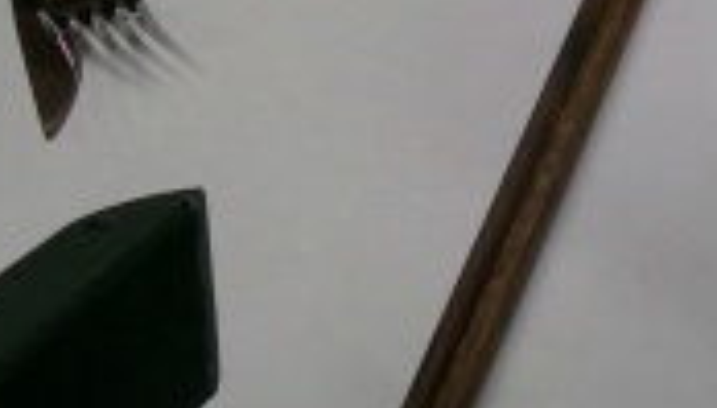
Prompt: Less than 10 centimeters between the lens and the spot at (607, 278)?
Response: No

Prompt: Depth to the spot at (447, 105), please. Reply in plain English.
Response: It's about 20.3 centimeters away.

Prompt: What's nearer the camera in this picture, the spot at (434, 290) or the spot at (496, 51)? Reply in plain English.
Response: The spot at (434, 290).

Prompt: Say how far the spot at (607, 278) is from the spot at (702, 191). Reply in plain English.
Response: I'd say 2.7 centimeters.

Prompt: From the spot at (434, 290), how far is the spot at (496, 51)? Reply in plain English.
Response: It comes to 6.7 centimeters.

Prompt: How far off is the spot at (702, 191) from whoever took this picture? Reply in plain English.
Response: 16.5 centimeters from the camera.

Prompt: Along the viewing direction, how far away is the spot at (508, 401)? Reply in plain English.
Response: The depth is 15.2 centimeters.

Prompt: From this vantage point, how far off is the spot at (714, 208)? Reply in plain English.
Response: Roughly 16.2 centimeters.

